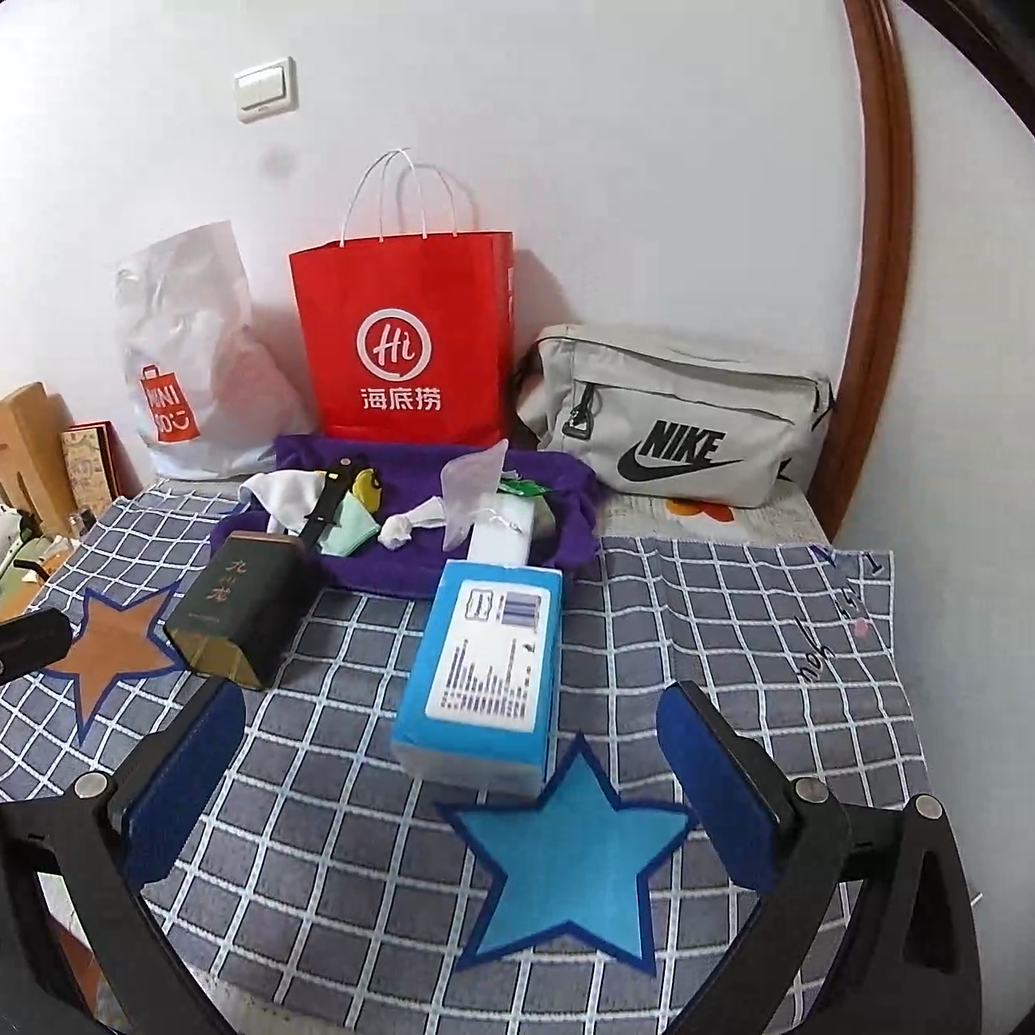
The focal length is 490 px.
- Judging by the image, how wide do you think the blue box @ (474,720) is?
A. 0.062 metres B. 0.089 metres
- B.
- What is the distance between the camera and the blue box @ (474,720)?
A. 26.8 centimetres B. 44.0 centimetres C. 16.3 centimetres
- A.
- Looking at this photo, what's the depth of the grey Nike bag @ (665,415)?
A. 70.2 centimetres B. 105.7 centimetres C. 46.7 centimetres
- C.
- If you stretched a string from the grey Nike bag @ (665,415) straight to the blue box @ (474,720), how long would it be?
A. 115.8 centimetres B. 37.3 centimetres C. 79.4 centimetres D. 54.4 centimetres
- B.
